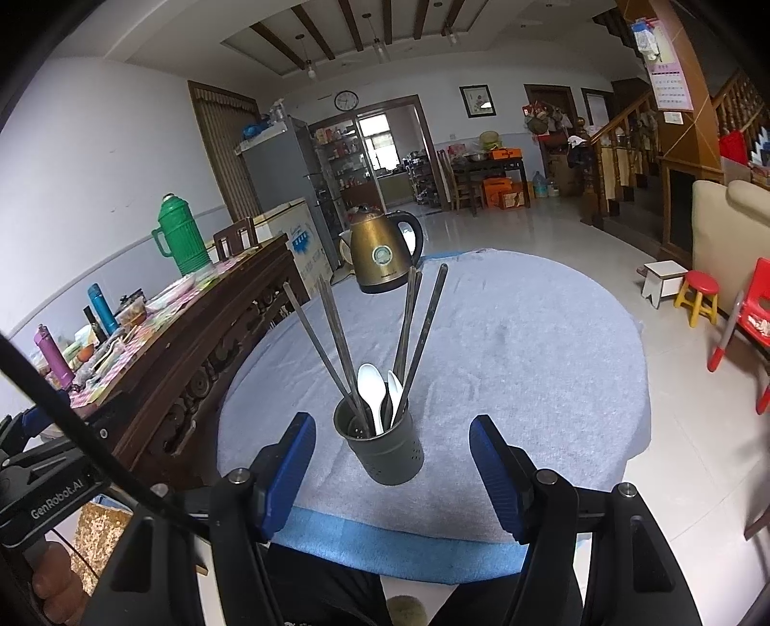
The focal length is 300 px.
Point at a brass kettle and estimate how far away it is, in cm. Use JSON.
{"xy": [380, 257], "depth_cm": 73.4}
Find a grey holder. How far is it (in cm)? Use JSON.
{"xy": [391, 457], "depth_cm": 28.5}
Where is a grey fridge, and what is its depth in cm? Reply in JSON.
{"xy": [282, 163], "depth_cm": 245.4}
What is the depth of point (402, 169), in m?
4.316
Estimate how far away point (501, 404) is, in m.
0.371
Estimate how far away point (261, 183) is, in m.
2.548
